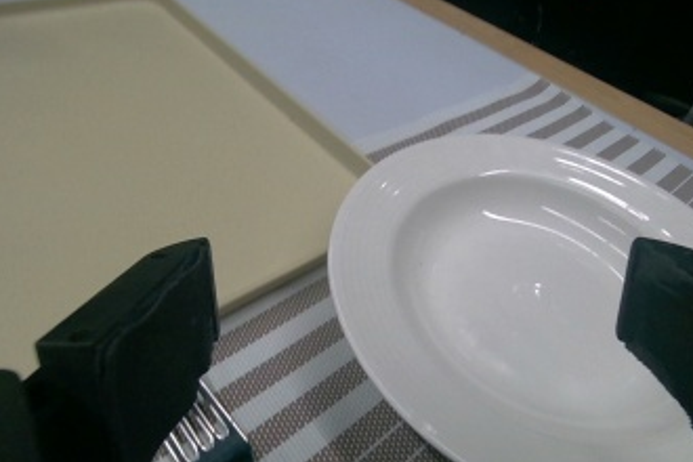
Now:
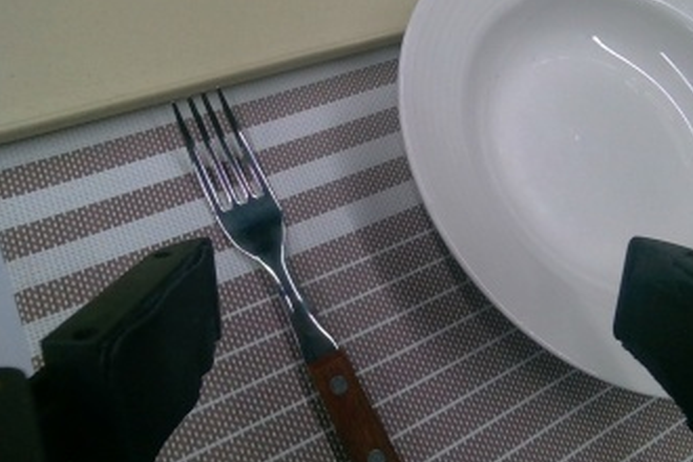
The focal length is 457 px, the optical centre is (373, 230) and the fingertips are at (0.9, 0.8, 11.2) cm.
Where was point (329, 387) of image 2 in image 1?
out of view
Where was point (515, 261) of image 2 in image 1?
[487, 425]
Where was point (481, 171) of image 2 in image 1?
[430, 348]
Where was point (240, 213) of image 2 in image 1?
[207, 459]
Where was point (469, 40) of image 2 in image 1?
[384, 241]
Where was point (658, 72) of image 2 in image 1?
[550, 222]
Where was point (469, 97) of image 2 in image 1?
[399, 286]
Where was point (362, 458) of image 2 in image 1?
out of view
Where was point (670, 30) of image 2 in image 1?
[543, 190]
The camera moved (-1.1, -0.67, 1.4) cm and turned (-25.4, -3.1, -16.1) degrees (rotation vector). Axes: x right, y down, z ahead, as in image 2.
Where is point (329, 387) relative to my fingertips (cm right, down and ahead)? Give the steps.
In image 1: out of view, so can't triangulate
Estimated depth ≈ 15.9 cm
Right of the camera = (x - centre x) × depth / focal length = (329 - 373) × 15.9 / 457 = -1.5 cm
Down from the camera = (y - centre y) × depth / focal length = (387 - 230) × 15.9 / 457 = 5.5 cm
Offset = (right, down, depth) - fingertips = (-1.5, 5.5, 15.9) - (0.9, 0.8, 11.2) = (-2.4, 4.7, 4.7) cm
Is that point where the fingertips would close? no
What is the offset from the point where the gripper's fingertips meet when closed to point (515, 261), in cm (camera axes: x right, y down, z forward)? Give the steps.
In image 1: (487, 425)
Lens distortion: small
Without the rotation = (487, 425) rotated by (25.4, 3.1, 16.1) degrees = (475, 240)
Disparity in x = 475 - 515 = -40 px
Pixels from centre = 475 - 373 = 102 px
Depth = (focal length × move right - pixels from centre × move ahead) / disparity = (457 × (-1.1) - 102 × 1.4) / (-40) = (-502.7 - 142.8) / (-40) = -645.5 / (-40) = 16.1 cm
Right of the camera = (x - centre x) × depth / focal length = (515 - 373) × 16.1 / 457 = 5.0 cm
Down from the camera = (y - centre y) × depth / focal length = (261 - 230) × 16.1 / 457 = 1.1 cm
Offset = (right, down, depth) - fingertips = (5.0, 1.1, 16.1) - (0.9, 0.8, 11.2) = (4.1, 0.3, 4.9) cm
Is that point where the fingertips would close? no
